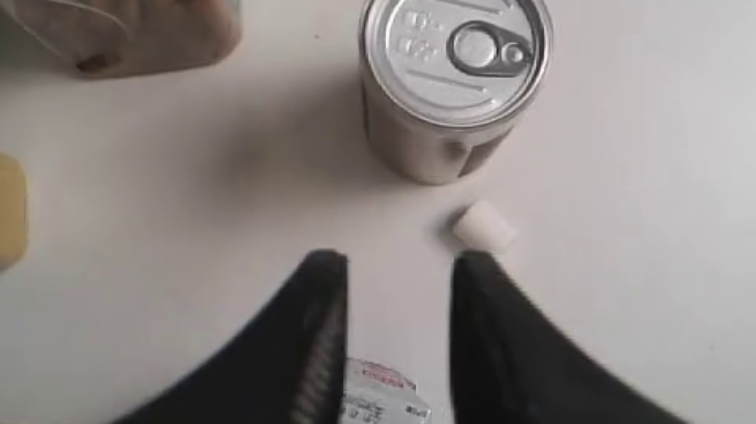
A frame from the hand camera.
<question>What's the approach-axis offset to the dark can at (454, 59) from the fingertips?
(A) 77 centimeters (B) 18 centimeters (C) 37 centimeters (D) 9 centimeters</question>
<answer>B</answer>
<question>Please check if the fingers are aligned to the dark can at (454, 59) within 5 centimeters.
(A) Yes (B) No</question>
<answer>A</answer>
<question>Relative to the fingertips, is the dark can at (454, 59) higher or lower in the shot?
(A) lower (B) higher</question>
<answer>B</answer>
